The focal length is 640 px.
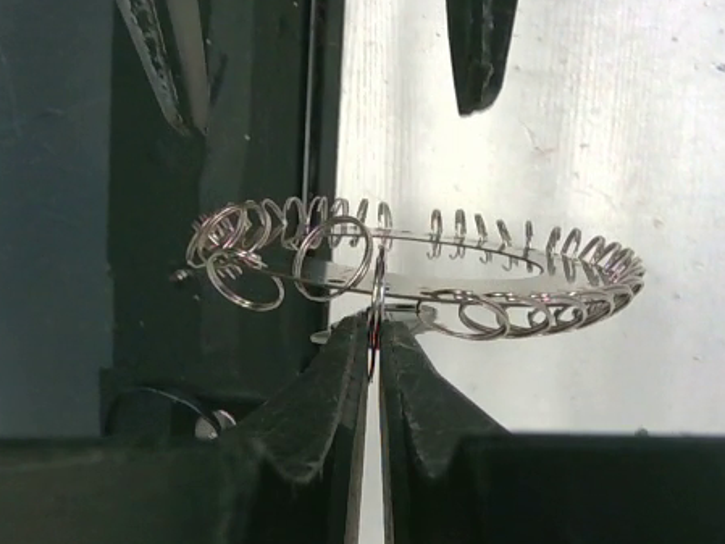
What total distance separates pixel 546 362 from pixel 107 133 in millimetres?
324

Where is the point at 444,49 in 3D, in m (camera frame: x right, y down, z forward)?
(0.050, -0.135, 0.378)

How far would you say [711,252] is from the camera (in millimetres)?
355

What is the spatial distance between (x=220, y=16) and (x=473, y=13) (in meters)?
0.35

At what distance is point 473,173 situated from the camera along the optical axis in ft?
1.25

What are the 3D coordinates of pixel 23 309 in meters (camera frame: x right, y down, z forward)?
(-0.241, 0.026, 0.460)

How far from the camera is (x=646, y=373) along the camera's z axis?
368 mm

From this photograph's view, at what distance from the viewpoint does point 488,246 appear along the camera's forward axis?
0.38m

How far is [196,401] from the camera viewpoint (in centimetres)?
42.9

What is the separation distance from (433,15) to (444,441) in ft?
1.15

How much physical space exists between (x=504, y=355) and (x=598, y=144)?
0.14 m

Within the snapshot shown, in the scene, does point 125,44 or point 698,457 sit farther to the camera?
point 125,44

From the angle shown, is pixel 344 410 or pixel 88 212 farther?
pixel 88 212

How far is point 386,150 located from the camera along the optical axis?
1.285 feet

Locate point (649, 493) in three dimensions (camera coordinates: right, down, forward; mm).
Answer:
(15, 11, 32)

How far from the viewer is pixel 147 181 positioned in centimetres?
42.8

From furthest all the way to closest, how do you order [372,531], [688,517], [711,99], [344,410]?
1. [372,531]
2. [711,99]
3. [344,410]
4. [688,517]

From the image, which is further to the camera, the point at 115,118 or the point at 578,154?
the point at 115,118

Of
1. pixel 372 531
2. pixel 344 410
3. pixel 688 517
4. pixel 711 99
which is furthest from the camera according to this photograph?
pixel 372 531

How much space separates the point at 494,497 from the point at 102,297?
1.475 feet

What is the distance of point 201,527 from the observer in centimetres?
3.2

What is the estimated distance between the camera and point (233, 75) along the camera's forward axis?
40.9 centimetres

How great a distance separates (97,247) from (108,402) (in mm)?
108
